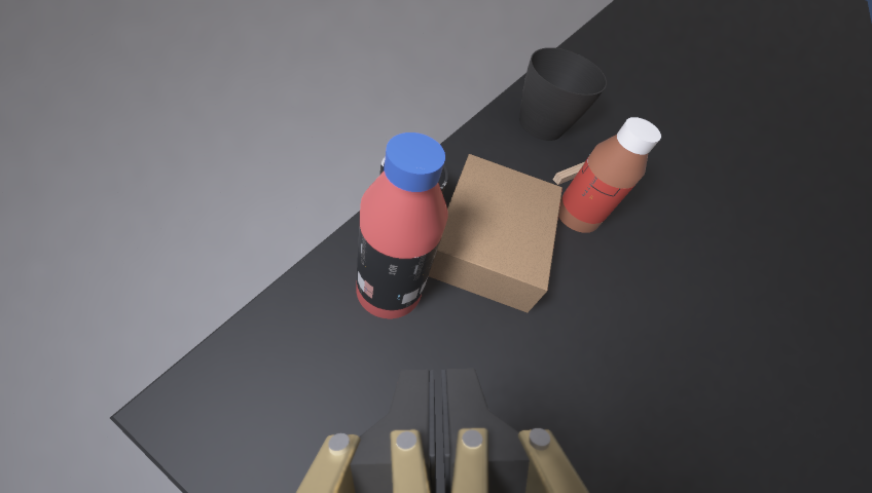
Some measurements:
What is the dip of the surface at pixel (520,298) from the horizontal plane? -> 90 deg
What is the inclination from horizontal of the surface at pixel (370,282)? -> 90 deg
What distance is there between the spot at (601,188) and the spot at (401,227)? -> 214 mm
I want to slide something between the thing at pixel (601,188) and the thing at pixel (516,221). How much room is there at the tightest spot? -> 15 mm
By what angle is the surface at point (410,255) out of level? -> 90 deg
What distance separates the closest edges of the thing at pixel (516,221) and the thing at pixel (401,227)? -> 6 mm
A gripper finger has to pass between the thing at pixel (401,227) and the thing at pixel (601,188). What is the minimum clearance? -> 166 mm
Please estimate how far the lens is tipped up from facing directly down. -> 36 deg
